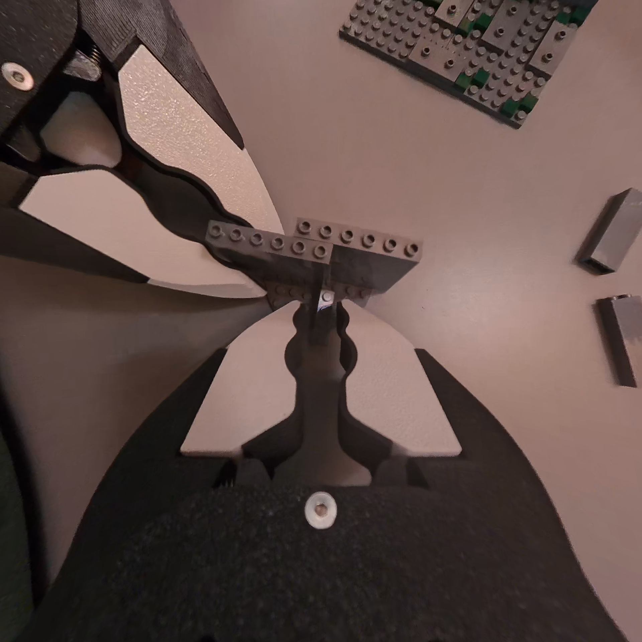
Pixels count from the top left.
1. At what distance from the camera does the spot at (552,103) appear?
It's 166 millimetres away.
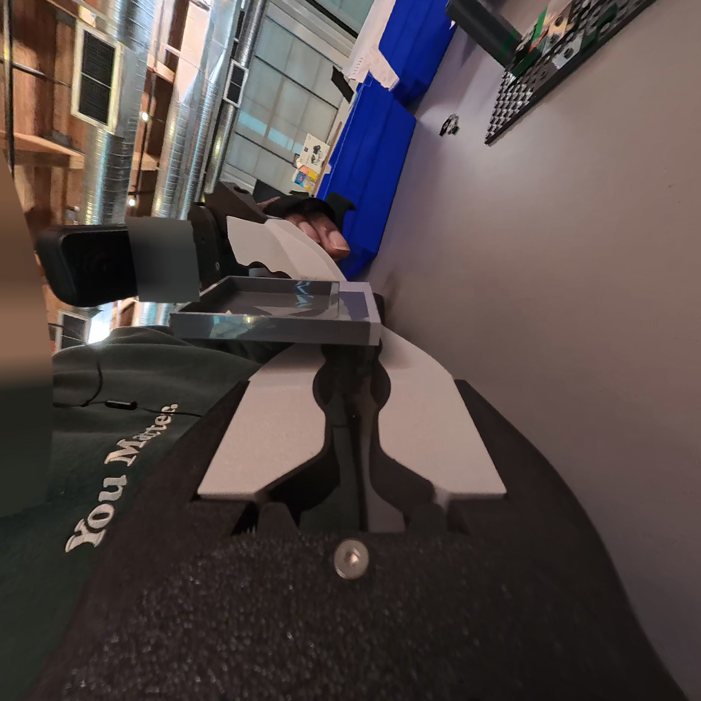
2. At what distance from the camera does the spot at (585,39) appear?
It's 183 millimetres away.
